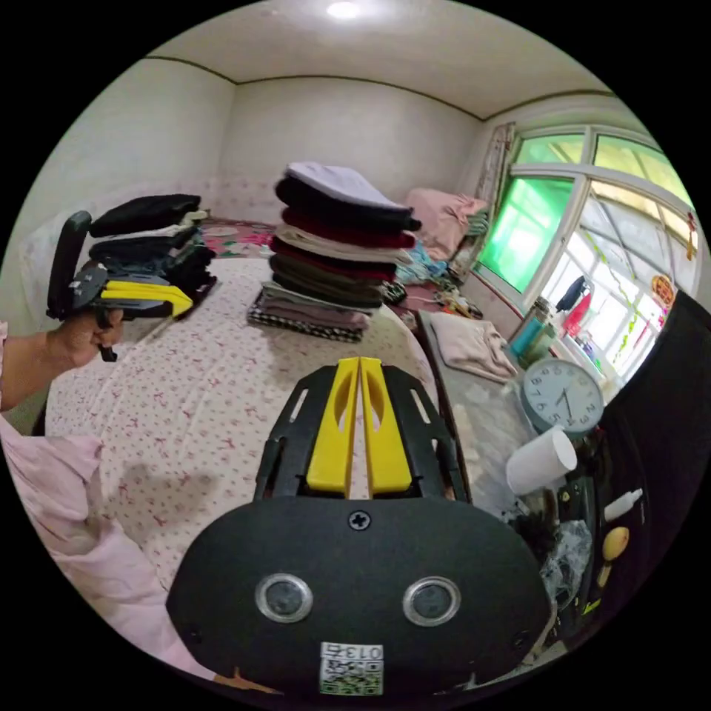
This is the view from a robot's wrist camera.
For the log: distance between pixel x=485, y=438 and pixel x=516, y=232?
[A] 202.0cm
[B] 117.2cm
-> [A] 202.0cm
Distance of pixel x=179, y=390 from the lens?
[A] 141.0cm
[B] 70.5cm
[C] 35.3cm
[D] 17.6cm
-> [C] 35.3cm
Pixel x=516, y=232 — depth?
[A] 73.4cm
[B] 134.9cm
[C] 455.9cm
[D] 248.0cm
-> [B] 134.9cm
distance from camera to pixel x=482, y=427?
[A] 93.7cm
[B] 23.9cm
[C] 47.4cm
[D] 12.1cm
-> [C] 47.4cm
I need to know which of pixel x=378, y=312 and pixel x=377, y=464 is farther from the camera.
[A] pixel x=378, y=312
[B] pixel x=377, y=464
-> [A] pixel x=378, y=312
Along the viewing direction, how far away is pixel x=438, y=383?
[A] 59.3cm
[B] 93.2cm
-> [A] 59.3cm
